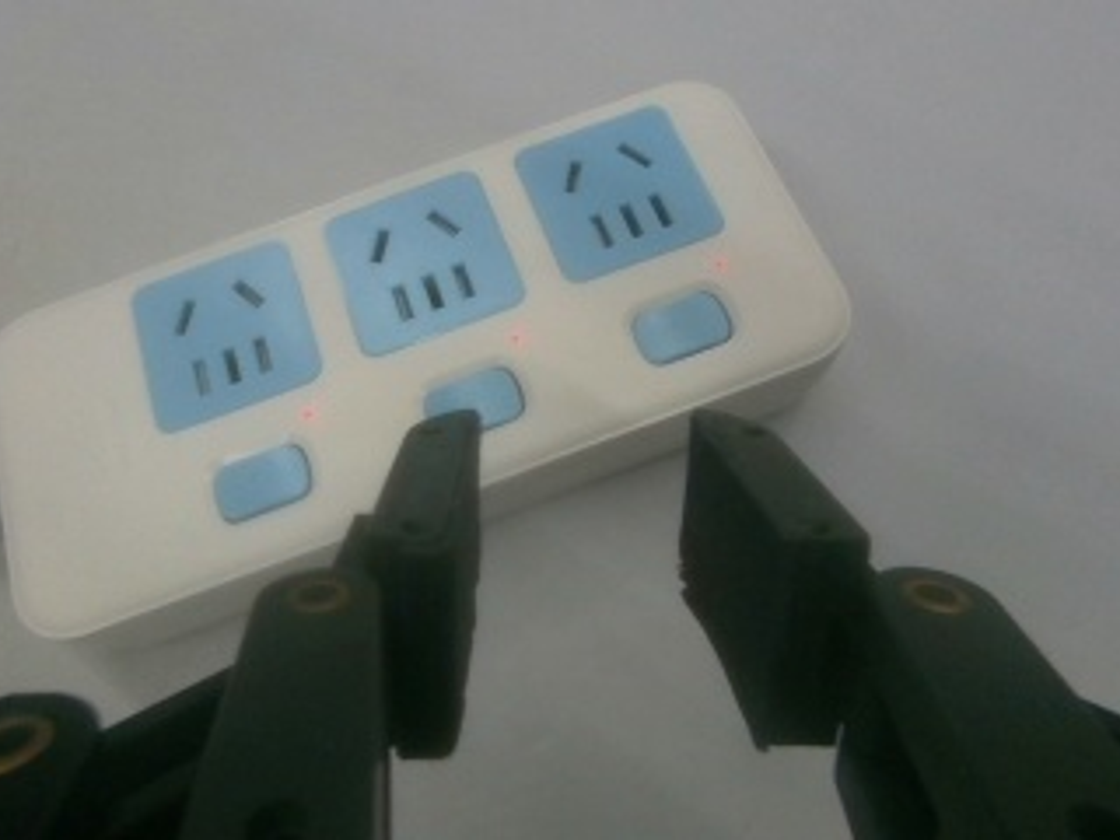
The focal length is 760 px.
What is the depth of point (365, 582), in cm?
7.2
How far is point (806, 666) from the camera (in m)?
0.07
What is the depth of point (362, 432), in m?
0.14
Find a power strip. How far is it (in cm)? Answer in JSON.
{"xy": [575, 285], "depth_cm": 14.9}
